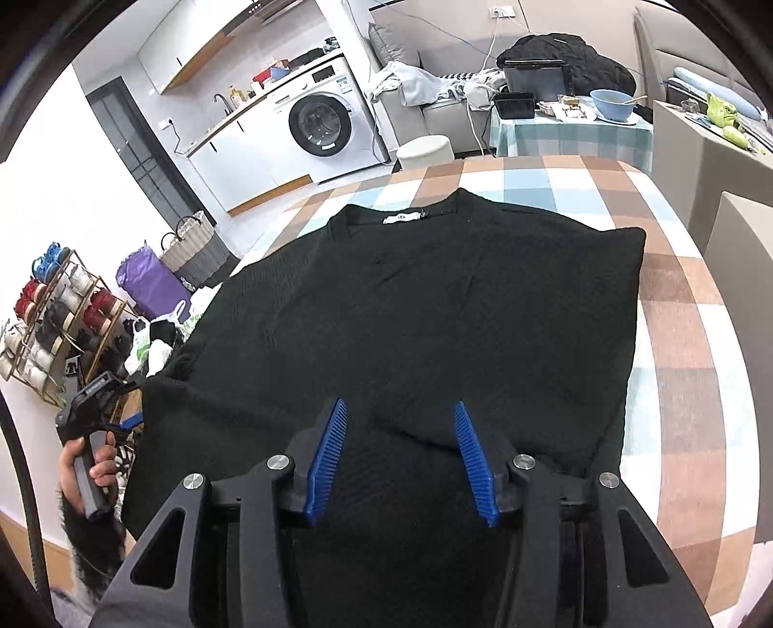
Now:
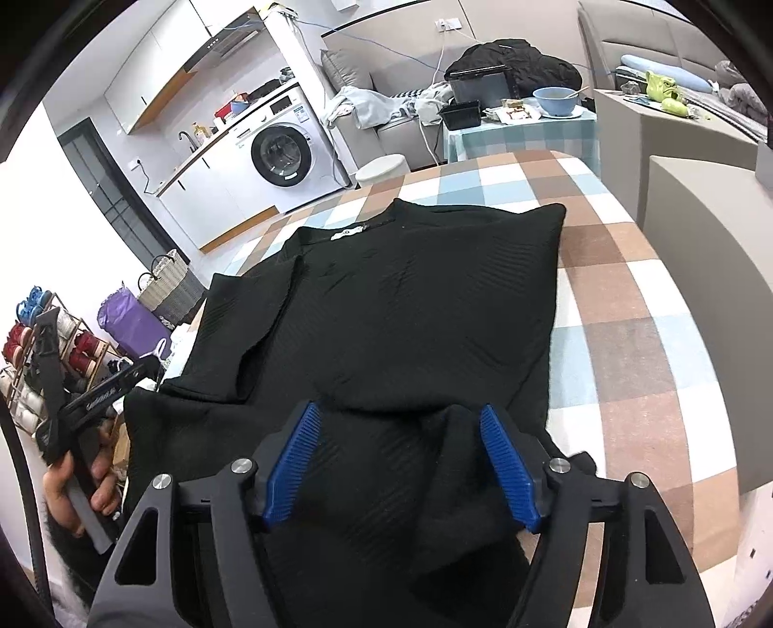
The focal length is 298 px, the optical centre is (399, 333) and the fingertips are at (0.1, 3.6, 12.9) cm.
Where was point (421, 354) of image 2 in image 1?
[492, 378]
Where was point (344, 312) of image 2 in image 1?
[400, 313]
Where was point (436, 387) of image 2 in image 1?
[507, 420]
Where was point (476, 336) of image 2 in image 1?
[555, 368]
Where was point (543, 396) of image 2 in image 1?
[620, 445]
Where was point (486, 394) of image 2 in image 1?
[563, 436]
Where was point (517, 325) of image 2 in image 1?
[598, 361]
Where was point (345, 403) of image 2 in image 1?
[400, 425]
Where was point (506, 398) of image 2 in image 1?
[587, 445]
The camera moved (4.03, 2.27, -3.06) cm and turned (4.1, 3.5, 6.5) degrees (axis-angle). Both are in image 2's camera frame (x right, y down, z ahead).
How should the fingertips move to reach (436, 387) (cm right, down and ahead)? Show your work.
In image 1: (507, 420)
Lens distortion: too large to triangulate
Depth: about 18.6 cm
Right of the camera = (x - centre x) * depth / focal length = (436 - 399) * 18.6 / 298 = 2.3 cm
Down from the camera = (y - centre y) * depth / focal length = (387 - 333) * 18.6 / 298 = 3.4 cm
Offset = (right, down, depth) - fingertips = (2.3, 3.4, 18.6) - (0.1, 3.6, 12.9) = (2.2, -0.2, 5.7) cm
Between the fingers? no
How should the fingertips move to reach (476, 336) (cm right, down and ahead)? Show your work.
In image 1: (555, 368)
Lens distortion: too large to triangulate
Depth: about 21.2 cm
Right of the camera = (x - centre x) * depth / focal length = (476 - 399) * 21.2 / 298 = 5.5 cm
Down from the camera = (y - centre y) * depth / focal length = (336 - 333) * 21.2 / 298 = 0.2 cm
Offset = (right, down, depth) - fingertips = (5.5, 0.2, 21.2) - (0.1, 3.6, 12.9) = (5.4, -3.4, 8.3) cm
Between the fingers? no
